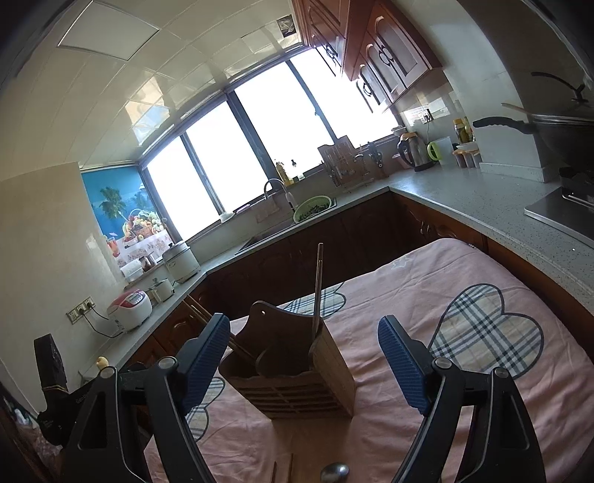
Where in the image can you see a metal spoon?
[334,473]

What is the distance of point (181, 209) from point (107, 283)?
116.7 centimetres

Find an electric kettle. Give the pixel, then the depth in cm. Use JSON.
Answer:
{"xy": [414, 152], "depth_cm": 114.5}

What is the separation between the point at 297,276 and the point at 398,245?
67.6cm

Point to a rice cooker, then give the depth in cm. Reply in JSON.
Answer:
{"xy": [130, 308], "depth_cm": 101.8}

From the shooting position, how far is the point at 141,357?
2.758 feet

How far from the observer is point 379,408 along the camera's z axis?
0.23 m

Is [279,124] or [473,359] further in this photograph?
[279,124]

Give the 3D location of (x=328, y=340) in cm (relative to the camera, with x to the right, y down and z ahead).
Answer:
(3.1, 10.0, 25.3)

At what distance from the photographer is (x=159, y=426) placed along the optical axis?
42 mm

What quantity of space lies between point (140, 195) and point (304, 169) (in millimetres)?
1724

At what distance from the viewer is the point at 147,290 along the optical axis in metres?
1.32

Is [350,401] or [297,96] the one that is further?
[297,96]

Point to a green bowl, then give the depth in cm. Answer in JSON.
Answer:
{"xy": [312, 206], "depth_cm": 165.0}

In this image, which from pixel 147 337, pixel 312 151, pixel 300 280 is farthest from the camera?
pixel 312 151

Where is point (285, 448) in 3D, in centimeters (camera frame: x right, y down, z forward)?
(-2.2, 26.2, 22.5)

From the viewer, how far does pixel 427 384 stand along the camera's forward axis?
65 millimetres

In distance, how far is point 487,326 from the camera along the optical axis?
22.9cm

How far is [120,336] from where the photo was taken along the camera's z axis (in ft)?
3.52

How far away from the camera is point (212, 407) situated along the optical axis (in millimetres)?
349

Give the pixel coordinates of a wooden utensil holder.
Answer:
(297,365)

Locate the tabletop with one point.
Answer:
(463, 420)

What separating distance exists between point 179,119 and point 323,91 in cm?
146.6
